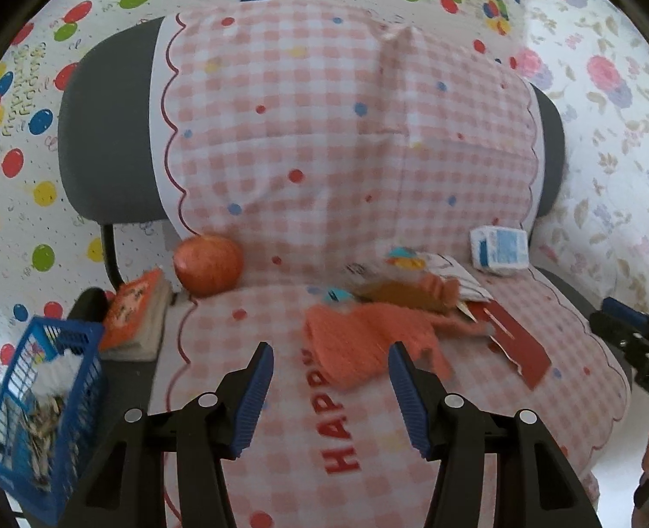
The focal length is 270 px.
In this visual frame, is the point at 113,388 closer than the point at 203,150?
Yes

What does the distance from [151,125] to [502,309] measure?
462 millimetres

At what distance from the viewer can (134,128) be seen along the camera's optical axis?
8.17 inches

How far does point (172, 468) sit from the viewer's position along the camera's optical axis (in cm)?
12.3

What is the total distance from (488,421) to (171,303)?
0.992 ft

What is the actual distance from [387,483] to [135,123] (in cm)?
39.6

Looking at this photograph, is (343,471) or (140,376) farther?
(140,376)

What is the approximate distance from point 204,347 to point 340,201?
0.687 ft

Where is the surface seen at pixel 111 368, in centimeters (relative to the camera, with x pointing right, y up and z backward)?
(-20.9, -9.6, -18.2)

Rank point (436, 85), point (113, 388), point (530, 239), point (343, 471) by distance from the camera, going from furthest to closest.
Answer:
1. point (530, 239)
2. point (436, 85)
3. point (113, 388)
4. point (343, 471)

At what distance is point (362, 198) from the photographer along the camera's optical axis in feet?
1.012

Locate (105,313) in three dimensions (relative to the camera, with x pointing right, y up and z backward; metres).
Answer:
(-0.249, -0.050, -0.222)

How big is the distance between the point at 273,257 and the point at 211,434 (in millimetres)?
281

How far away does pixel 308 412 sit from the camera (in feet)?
0.572

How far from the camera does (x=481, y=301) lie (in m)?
0.281

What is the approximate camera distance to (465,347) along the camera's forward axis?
225 mm

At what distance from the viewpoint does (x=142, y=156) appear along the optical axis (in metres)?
0.224

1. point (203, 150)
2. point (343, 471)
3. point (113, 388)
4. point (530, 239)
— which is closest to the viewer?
point (343, 471)

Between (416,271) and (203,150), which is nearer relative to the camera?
(203,150)

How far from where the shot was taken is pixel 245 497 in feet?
0.382

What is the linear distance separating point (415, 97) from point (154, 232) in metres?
0.416

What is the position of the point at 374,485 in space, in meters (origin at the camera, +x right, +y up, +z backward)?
(0.032, -0.142, -0.126)

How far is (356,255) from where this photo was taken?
35.5 cm
